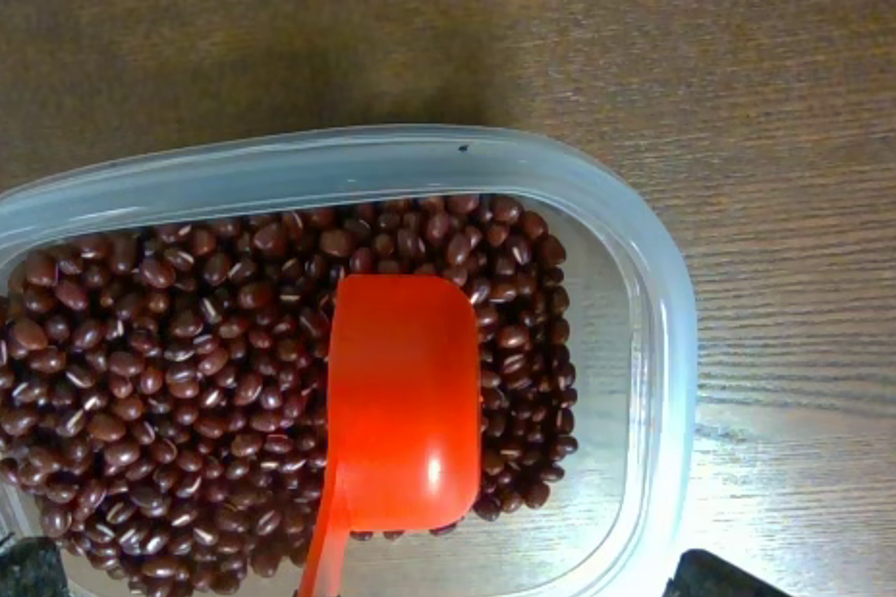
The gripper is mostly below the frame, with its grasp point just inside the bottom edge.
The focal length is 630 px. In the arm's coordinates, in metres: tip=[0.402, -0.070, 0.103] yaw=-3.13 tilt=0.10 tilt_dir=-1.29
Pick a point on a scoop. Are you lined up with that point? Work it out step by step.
Scoop: at (402, 476)
Spot straight below the gripper: (377, 467)
Gap right in the image ≈ 0.005 m
Gap up in the image ≈ -0.002 m
Image right, in the arm's axes = (cos(yaw), sin(yaw)) = (cos(-3.13), sin(-3.13)) = (-1.000, -0.012)
Image up, in the arm's axes = (-sin(yaw), cos(yaw)) = (0.012, -1.000)
Move = gap right × image right + gap up × image up = 0.005 × (-1.000, -0.012) + (-0.002) × (0.012, -1.000) = (-0.005, 0.002) m
Goal = tip + move = (0.402, -0.070) + (-0.005, 0.002) = (0.397, -0.068) m
Length of the move = √((-0.005)² + 0.002²) = 0.005 m
Lined up (within 0.02 m)? 0.005 < 0.02, so yes
